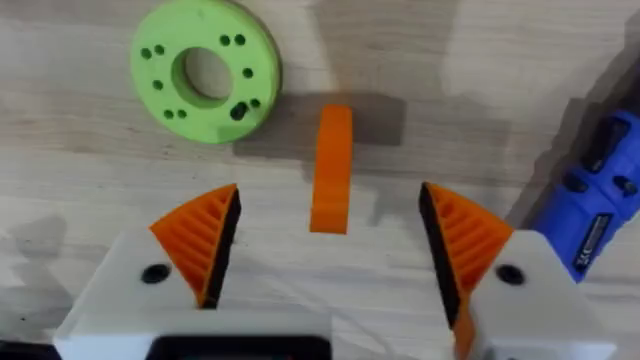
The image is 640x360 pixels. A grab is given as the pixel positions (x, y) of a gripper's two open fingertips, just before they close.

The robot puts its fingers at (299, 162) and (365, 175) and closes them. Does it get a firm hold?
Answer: Yes

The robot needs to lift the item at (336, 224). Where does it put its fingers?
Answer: [[295, 168], [368, 173]]

